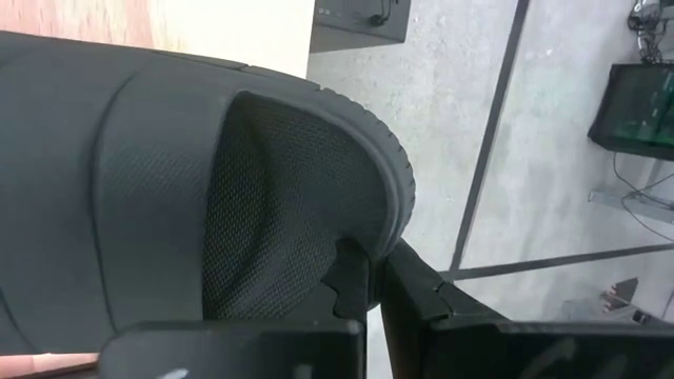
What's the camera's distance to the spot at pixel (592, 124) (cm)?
211.8 cm.
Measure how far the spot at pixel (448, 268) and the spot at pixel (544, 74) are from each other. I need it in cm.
115.3 cm.
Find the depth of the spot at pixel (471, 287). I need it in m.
2.025 m.
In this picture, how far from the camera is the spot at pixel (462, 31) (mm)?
1474 mm.
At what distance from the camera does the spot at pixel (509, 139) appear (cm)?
180.4 cm.
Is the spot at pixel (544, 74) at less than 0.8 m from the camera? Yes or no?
No.
